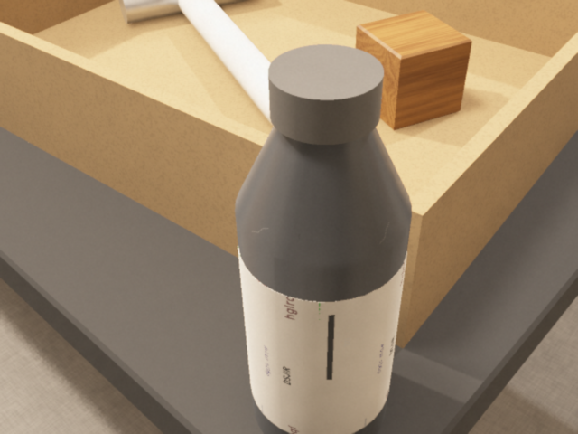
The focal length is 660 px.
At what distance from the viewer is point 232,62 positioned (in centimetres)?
44.1

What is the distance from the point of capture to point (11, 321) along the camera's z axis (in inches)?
52.98

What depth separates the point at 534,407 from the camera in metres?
1.170

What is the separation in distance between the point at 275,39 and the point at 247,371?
1.012 feet

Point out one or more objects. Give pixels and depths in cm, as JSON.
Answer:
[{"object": "bottle", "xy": [322, 248], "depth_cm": 17.7}]

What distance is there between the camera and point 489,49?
0.489 meters

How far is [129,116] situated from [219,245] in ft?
0.254

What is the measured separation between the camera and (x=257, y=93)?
40.9 cm

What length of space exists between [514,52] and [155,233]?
304 millimetres

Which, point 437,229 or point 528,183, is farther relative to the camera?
point 528,183

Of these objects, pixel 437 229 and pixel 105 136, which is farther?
pixel 105 136

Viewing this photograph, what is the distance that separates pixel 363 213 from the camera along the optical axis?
0.177 m

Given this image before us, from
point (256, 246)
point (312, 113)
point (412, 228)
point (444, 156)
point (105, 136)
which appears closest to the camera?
point (312, 113)

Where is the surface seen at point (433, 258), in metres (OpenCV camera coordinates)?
(0.059, 0.017, 0.267)

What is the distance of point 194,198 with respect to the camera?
32.4 cm

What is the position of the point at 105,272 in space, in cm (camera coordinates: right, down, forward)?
(-9.0, 2.7, 32.2)

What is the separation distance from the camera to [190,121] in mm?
292

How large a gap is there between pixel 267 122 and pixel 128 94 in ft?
0.404
